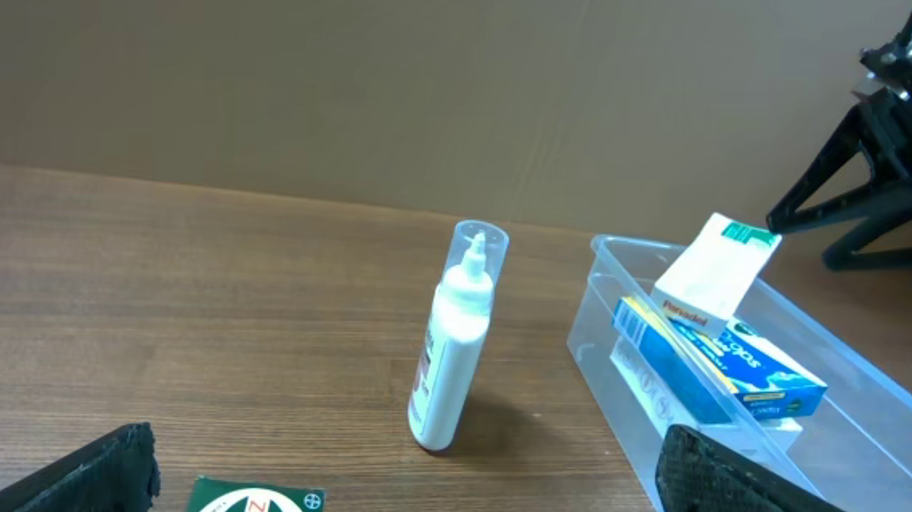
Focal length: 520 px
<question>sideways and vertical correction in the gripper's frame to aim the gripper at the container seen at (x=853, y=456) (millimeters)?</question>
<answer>Right: 262 millimeters, down: 163 millimeters</answer>
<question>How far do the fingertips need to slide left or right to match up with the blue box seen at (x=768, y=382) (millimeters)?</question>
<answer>Right: 217 millimeters</answer>
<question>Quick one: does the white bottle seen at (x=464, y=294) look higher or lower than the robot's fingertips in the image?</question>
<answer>Higher</answer>
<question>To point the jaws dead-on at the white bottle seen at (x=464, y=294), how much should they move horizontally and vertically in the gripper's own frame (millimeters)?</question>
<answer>Right: 29 millimeters, down: 62 millimeters</answer>
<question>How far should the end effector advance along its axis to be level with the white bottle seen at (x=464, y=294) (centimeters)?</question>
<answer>~17.0 centimeters</answer>
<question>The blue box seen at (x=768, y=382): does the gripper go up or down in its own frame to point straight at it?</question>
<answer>Down</answer>
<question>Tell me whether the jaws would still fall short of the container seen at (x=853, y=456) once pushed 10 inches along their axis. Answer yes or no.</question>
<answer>No</answer>
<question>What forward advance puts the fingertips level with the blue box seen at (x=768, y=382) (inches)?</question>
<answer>~7.1 inches</answer>
